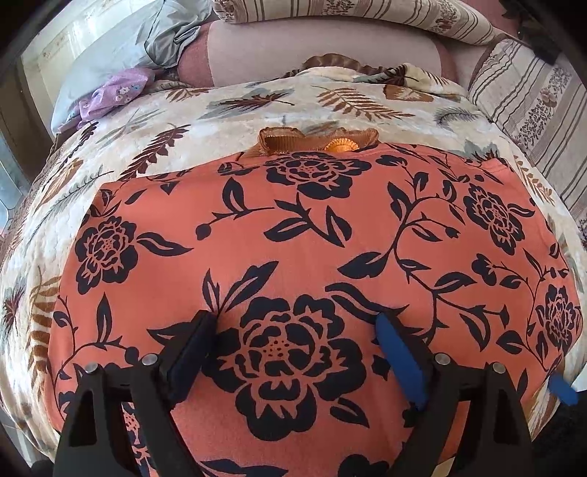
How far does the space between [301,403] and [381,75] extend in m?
0.570

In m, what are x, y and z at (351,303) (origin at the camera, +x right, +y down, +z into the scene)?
(0.028, 0.025, 0.104)

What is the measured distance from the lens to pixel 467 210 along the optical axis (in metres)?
0.140

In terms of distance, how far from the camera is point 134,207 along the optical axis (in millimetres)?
151

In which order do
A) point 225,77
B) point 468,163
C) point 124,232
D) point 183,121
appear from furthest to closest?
1. point 225,77
2. point 183,121
3. point 468,163
4. point 124,232

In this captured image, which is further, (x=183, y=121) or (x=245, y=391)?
(x=183, y=121)

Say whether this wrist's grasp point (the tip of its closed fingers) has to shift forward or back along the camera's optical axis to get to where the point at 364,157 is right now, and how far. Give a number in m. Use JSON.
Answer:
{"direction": "forward", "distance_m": 0.031}

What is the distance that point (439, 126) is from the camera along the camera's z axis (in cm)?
27.3

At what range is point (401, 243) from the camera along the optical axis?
120mm

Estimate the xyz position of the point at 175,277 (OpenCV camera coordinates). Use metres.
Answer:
(-0.067, 0.015, 0.117)

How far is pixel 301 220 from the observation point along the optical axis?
0.128 m

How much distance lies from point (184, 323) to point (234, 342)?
0.100ft

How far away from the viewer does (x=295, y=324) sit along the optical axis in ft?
0.328

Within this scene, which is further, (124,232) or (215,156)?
(215,156)

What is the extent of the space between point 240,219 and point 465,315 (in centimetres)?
14.2

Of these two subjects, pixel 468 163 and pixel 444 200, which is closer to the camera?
pixel 444 200

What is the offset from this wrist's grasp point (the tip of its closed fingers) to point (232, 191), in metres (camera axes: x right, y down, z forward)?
(-0.040, -0.075, 0.013)

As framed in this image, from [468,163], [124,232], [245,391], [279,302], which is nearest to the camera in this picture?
[245,391]

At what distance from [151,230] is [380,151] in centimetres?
19.2

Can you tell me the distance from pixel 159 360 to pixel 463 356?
0.139 meters

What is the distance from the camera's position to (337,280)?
0.359ft

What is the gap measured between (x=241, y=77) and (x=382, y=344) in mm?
577

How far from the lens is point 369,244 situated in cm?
11.9

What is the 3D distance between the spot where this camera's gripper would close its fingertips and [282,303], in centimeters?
2.7

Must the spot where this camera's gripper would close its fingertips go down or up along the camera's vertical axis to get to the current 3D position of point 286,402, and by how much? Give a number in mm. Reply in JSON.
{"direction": "down", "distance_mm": 29}

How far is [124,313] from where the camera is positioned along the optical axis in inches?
4.12

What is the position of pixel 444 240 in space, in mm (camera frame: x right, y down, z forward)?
(98, -8, 122)
